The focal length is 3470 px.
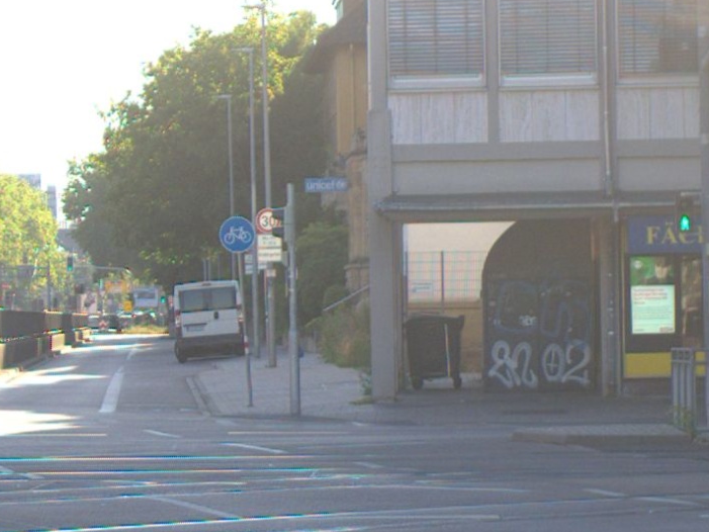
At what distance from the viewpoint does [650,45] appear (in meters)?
55.2

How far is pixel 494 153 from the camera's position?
55.2m

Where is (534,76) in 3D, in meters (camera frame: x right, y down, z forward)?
(2.84, -2.98, 55.26)

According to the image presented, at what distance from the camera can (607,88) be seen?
181ft

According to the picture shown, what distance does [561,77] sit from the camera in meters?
55.2

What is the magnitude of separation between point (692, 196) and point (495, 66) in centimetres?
407

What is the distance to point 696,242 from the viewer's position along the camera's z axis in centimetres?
5353

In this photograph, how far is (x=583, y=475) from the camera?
29497 millimetres

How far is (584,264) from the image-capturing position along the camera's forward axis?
192 ft

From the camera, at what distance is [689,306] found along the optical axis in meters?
55.2

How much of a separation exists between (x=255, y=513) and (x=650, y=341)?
30.8m

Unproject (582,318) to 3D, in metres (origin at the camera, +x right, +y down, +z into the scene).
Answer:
(3.81, 0.87, 58.43)

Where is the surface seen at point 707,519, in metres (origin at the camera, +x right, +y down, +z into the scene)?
(2.39, 1.70, 23.63)

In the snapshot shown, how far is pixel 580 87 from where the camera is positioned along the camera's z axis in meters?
55.2
